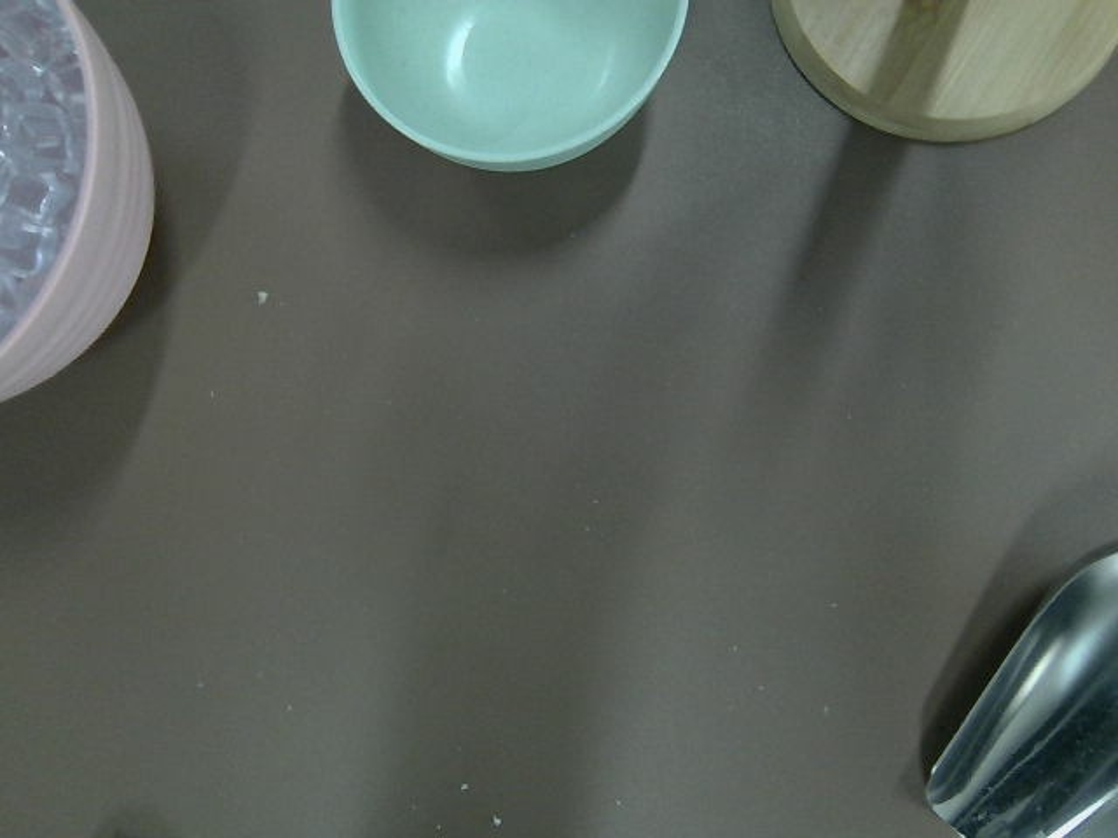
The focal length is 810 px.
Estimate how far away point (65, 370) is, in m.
0.367
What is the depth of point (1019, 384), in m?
0.332
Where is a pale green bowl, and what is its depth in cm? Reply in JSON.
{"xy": [507, 86], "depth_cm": 35.1}
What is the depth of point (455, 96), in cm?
35.0
